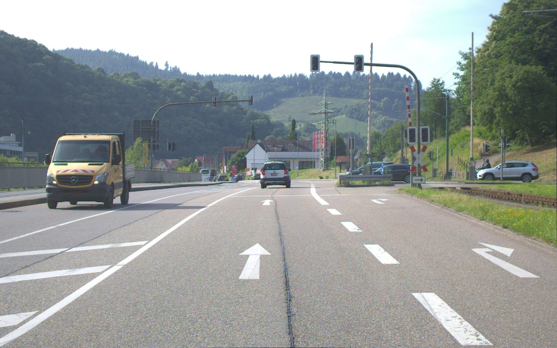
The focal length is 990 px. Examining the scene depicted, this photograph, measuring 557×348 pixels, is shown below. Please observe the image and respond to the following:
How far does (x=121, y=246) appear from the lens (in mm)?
16274

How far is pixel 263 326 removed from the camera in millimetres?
8785

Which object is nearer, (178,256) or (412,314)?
(412,314)

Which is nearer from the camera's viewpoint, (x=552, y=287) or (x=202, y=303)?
(x=202, y=303)

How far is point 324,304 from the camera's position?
32.7ft

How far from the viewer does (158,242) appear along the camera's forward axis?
1685 centimetres

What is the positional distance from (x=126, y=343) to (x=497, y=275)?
5.98 metres

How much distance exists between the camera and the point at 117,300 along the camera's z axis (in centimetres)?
1025

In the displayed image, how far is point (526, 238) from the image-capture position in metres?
17.6

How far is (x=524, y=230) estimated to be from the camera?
1809 cm

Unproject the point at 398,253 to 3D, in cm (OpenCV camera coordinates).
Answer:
(187, 125, 1519)

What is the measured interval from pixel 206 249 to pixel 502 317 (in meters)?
7.41

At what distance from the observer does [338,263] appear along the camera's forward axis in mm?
13889

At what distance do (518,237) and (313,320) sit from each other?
31.4 feet

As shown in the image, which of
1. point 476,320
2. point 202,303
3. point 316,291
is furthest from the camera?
point 316,291

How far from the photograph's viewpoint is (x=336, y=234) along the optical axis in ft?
61.3

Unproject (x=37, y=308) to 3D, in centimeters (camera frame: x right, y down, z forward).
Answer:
(-233, 133, 970)

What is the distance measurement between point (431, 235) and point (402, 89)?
1125 inches

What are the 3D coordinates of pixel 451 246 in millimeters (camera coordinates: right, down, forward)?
(2844, 1227, 16136)

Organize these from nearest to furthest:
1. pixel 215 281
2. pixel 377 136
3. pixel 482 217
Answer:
pixel 215 281 < pixel 482 217 < pixel 377 136

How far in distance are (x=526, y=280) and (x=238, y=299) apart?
12.0ft

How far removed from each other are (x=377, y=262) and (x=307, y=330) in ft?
17.6

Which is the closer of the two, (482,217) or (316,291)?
(316,291)
